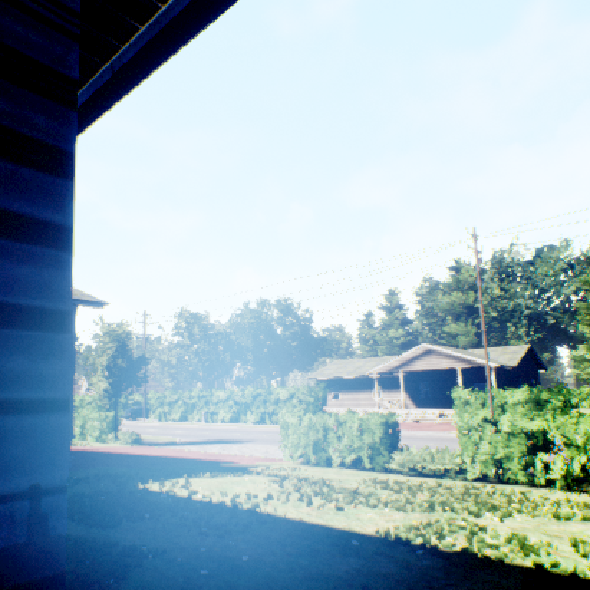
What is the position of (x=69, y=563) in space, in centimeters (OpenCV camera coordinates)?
(-230, 274, 423)

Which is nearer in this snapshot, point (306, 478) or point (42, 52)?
point (42, 52)

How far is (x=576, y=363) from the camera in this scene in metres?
80.1

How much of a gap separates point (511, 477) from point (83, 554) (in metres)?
11.3

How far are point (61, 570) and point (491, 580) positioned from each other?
4.21m

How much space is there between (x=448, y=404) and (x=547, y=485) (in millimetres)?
33424

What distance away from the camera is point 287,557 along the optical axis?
4.56 metres

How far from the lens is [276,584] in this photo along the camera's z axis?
3.87 meters

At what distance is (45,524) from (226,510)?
5.89m

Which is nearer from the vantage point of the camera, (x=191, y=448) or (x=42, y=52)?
(x=42, y=52)

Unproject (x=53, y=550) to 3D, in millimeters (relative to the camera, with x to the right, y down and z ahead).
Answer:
(-631, 669, 1081)

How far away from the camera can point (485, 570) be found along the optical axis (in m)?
4.33

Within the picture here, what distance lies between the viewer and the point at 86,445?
69.0ft

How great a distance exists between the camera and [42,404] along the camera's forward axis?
44.5 inches

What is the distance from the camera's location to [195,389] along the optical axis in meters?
44.6

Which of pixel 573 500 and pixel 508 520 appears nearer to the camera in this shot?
pixel 508 520

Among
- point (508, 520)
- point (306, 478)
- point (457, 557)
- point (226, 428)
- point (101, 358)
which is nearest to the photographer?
point (457, 557)

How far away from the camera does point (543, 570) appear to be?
4313 mm

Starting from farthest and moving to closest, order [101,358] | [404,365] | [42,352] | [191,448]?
[404,365] → [101,358] → [191,448] → [42,352]

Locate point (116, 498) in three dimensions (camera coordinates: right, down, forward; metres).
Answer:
(-2.93, 3.35, 7.00)

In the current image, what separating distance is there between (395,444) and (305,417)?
3199 mm

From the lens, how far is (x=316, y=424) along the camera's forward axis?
15.8 meters

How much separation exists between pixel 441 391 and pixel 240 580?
1730 inches
